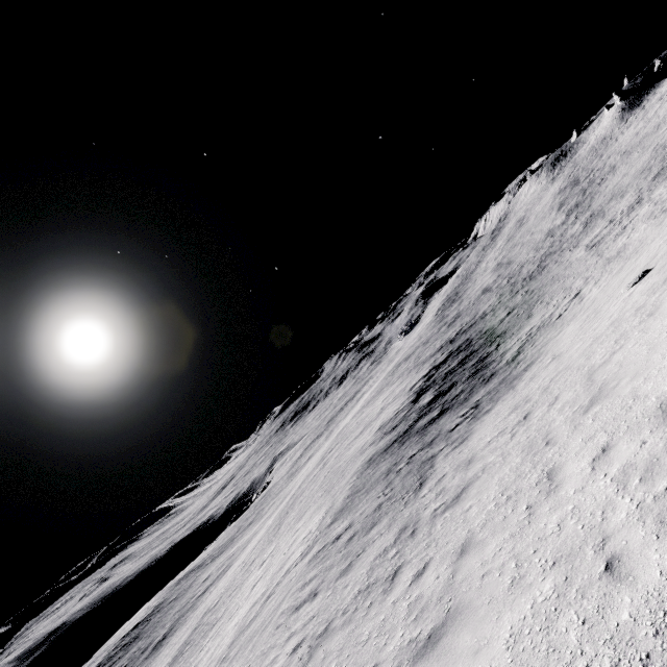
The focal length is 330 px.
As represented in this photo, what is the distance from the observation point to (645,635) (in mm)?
2863

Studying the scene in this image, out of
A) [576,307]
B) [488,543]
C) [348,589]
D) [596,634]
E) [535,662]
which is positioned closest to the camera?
[596,634]

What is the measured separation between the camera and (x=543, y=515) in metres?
5.41

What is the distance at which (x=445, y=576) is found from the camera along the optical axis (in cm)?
602

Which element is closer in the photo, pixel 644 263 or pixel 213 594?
pixel 644 263

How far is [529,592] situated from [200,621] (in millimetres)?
35927

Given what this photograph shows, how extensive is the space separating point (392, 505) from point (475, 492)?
14.7 ft

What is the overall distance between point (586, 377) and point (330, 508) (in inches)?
541

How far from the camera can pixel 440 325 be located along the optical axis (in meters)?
60.6

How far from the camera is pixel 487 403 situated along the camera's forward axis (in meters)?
14.6

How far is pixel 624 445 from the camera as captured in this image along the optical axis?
5180 millimetres

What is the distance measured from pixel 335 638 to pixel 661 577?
6.61 m

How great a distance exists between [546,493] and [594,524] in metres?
1.56

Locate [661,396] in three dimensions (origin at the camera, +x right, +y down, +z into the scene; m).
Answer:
(5.31, 1.02, 5.40)

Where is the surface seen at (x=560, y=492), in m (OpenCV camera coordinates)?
(3.81, 2.67, 5.61)

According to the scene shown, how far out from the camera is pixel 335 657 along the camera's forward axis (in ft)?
21.5

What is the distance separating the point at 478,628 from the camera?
4.43 metres

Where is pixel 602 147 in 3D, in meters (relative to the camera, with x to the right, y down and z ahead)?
(50.54, -34.90, 62.56)

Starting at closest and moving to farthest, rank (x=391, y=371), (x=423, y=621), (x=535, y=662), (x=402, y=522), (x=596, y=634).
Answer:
1. (x=596, y=634)
2. (x=535, y=662)
3. (x=423, y=621)
4. (x=402, y=522)
5. (x=391, y=371)

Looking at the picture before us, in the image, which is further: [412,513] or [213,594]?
[213,594]

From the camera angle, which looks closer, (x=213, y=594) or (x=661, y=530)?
(x=661, y=530)

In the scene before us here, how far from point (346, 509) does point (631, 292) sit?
1427 cm

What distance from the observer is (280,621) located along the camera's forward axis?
1036 cm
